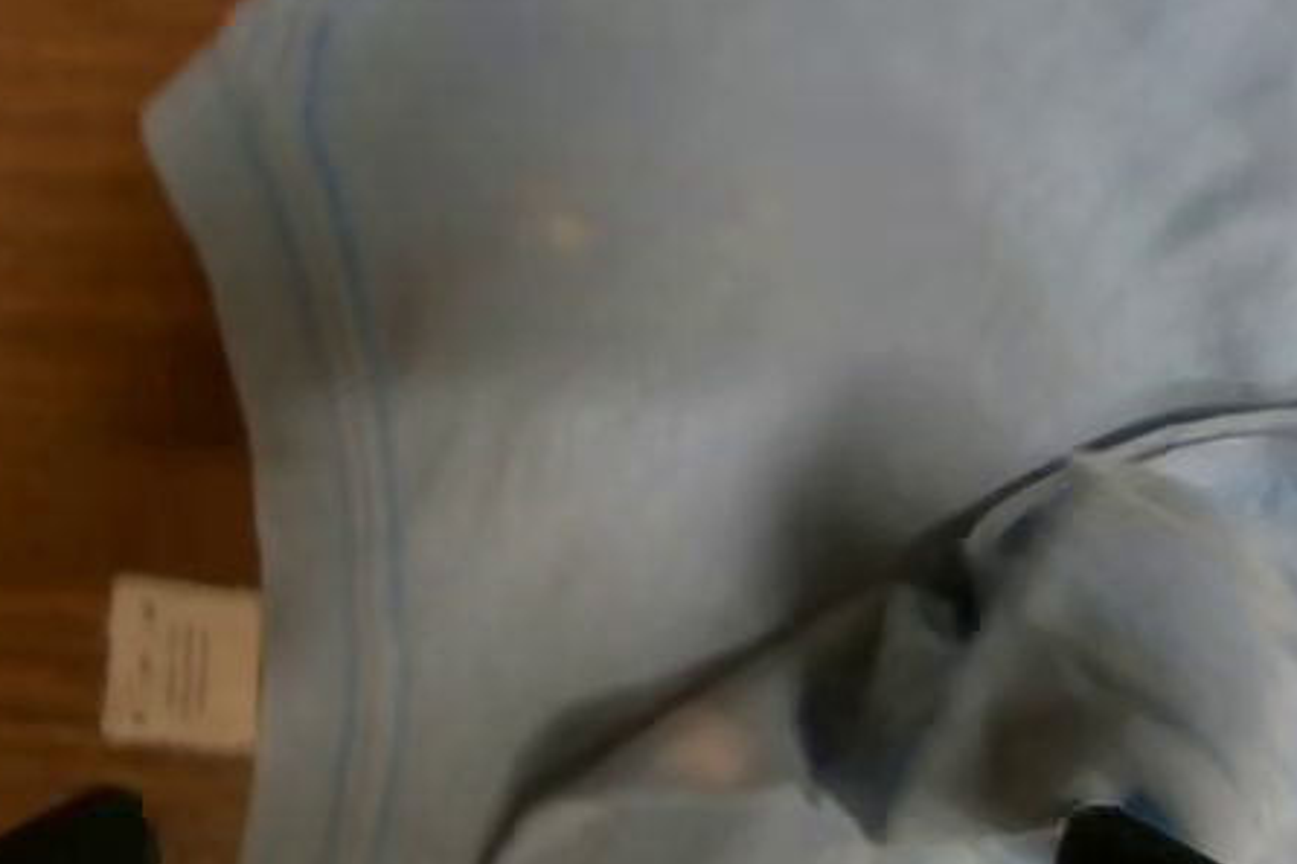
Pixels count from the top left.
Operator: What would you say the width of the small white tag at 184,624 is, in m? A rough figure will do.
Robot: Roughly 0.02 m.
